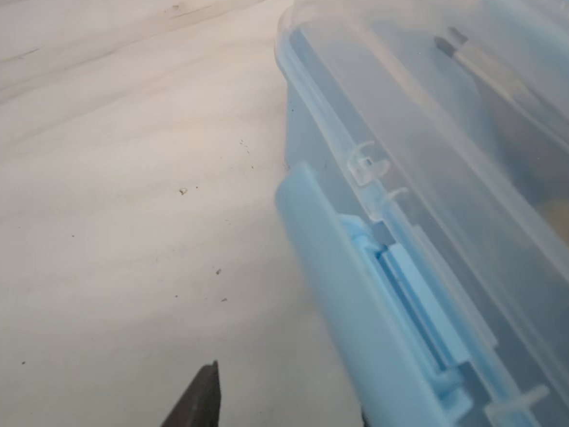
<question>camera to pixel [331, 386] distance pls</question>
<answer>14.0 cm</answer>
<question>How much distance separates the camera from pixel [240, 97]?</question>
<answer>23.2 cm</answer>
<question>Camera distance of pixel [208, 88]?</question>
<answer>23.6 cm</answer>
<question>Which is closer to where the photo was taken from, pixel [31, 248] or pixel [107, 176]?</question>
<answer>pixel [31, 248]</answer>
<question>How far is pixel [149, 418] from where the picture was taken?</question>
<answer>13.2 cm</answer>
